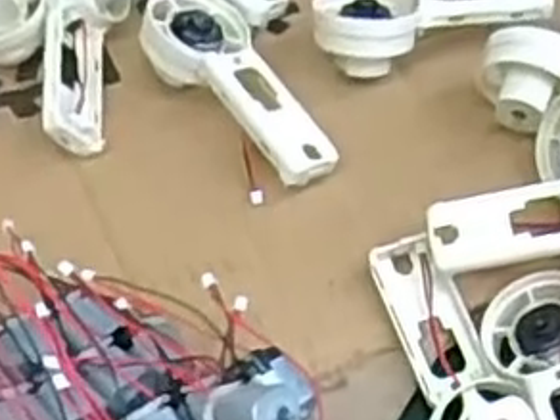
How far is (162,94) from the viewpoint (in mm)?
463

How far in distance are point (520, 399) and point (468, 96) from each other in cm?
13.7

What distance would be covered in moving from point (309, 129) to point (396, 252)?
57 mm

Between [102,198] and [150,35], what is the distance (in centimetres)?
6.2

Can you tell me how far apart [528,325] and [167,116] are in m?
0.160

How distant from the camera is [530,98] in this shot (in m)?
0.424

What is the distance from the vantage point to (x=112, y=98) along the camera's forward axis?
0.462m

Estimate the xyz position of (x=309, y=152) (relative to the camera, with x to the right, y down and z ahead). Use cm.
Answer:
(1.1, -2.0, 42.2)

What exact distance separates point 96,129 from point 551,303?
6.91 inches

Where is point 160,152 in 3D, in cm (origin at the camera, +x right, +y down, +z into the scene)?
(-4.4, -2.1, 44.4)

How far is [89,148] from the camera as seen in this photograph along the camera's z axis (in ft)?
1.442

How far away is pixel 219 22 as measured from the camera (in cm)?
45.5

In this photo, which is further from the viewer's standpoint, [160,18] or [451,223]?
[160,18]

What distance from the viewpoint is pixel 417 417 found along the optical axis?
15.11 inches

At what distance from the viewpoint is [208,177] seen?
0.436m

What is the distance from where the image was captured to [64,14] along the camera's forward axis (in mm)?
455

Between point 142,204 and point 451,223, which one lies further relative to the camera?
point 142,204

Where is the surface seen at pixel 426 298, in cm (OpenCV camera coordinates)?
(4.9, 3.0, 39.8)

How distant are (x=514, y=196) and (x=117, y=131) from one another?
15.3 cm

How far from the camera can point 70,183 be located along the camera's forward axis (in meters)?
0.433
